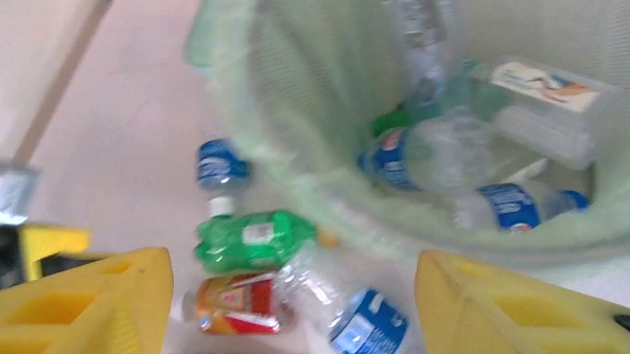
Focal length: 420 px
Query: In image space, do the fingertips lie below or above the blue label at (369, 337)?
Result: In the frame, the fingertips are above the blue label at (369, 337).
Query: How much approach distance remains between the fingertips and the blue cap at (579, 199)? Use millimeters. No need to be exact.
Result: About 230 millimetres along the axis.
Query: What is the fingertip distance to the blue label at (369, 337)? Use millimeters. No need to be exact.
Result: Something like 307 millimetres.
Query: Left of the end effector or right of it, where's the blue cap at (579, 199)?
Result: Hmm, right.
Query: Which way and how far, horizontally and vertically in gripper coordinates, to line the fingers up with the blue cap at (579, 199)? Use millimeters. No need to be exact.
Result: Shift 255 millimetres right and 157 millimetres down.
